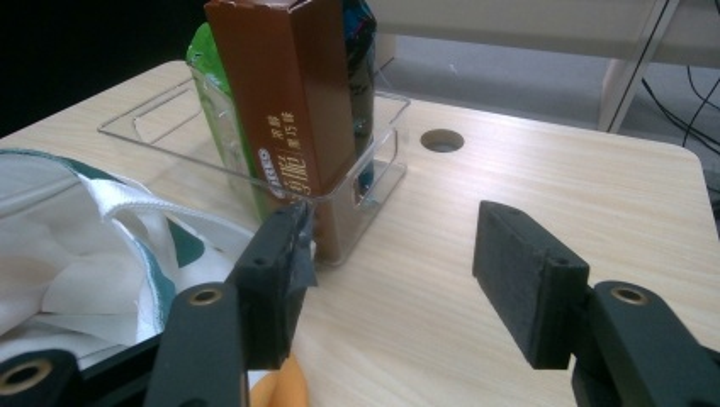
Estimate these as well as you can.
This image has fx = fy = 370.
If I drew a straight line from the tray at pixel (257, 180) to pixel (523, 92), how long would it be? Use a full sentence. The tray at pixel (257, 180) and pixel (523, 92) sit about 186.2 cm from each other.
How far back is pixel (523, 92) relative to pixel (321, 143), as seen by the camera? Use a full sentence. Subtracting the depth of pixel (321, 143) from that of pixel (523, 92) gives 158.2 cm.
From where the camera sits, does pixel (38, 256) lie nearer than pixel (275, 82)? no
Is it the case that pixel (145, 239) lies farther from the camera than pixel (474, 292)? no
